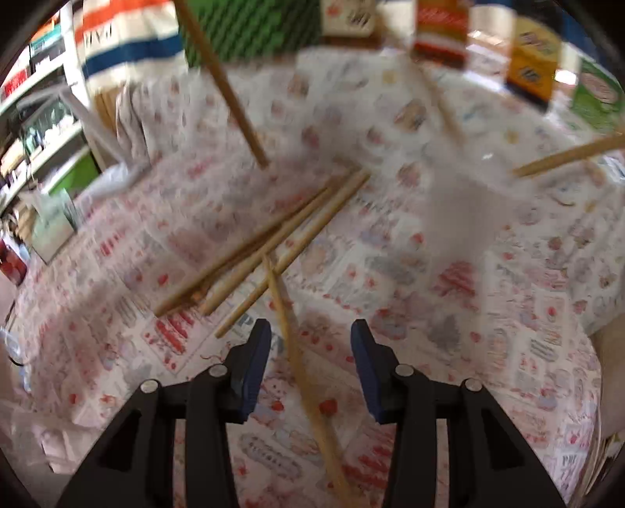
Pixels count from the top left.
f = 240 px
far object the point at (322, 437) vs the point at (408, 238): the point at (408, 238)
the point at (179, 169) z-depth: 0.309 m
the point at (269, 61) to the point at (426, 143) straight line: 0.205 m
